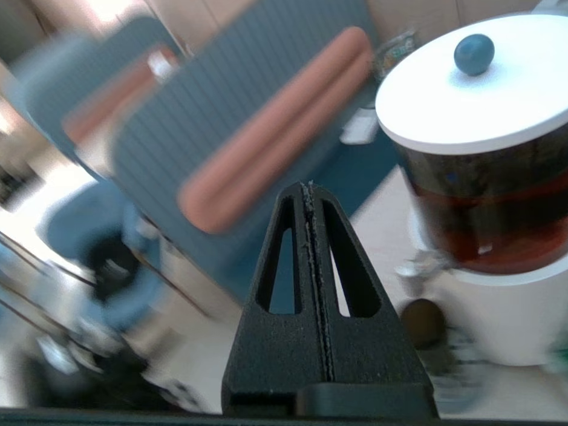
<question>Is it the dispenser at pixel <491, 146> or point <314, 203> that's closer to the camera?</question>
<answer>point <314, 203></answer>
<question>So how far away from us is the cup at pixel <423, 321> in this picture in m?</question>
<answer>0.519</answer>
<question>Tell me the distance from the camera to point <547, 75>. Give it in m.</question>
<answer>0.306</answer>
<question>Which lies at the greater depth: point <547, 211> or point <160, 109>?</question>
<answer>point <160, 109></answer>
<question>Please tell me the depth of point <323, 176> as seen from the camera. Give it in m.</question>
<answer>1.598</answer>
<question>For this image, is point <317, 22> less than 0.61 meters away from the camera? Answer yes or no.</question>
<answer>no</answer>
<question>Say the depth of point <446, 213>. Give it in m.</question>
<answer>0.393</answer>
